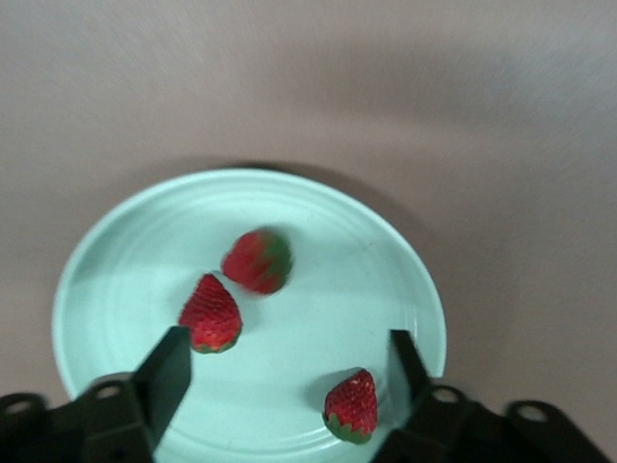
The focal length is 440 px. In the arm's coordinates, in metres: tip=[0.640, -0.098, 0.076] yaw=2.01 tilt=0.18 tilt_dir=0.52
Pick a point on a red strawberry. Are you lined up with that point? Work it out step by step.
Red strawberry: at (212, 315)
Spot straight below the gripper: (295, 279)
Gap right in the picture ≈ -0.040 m
Gap up in the picture ≈ -0.009 m
Picture right, in the arm's axes = (cos(yaw), sin(yaw)) = (cos(2.01), sin(2.01)) = (-0.425, 0.905)
Picture up, in the arm's axes = (-sin(yaw), cos(yaw)) = (-0.905, -0.425)
Move = gap right × picture right + gap up × picture up = -0.040 × (-0.425, 0.905) + (-0.009) × (-0.905, -0.425) = (0.025, -0.032) m
Goal = tip + move = (0.640, -0.098) + (0.025, -0.032) = (0.665, -0.130) m
Length of the move = √(0.025² + (-0.032)²) = 0.041 m
Lined up (within 0.02 m)? 0.041 ≥ 0.02, so no
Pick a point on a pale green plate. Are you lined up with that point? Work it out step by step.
Pale green plate: at (252, 405)
Spot straight below the gripper: (295, 279)
Gap right in the picture ≈ -0.028 m
Gap up in the picture ≈ -0.082 m
Picture right, in the arm's axes = (cos(yaw), sin(yaw)) = (cos(2.01), sin(2.01)) = (-0.425, 0.905)
Picture up, in the arm's axes = (-sin(yaw), cos(yaw)) = (-0.905, -0.425)
Move = gap right × picture right + gap up × picture up = -0.028 × (-0.425, 0.905) + (-0.082) × (-0.905, -0.425) = (0.086, 0.010) m
Goal = tip + move = (0.640, -0.098) + (0.086, 0.010) = (0.726, -0.088) m
Length of the move = √(0.086² + 0.010²) = 0.087 m
Lined up (within 0.02 m)? 0.087 ≥ 0.02, so no
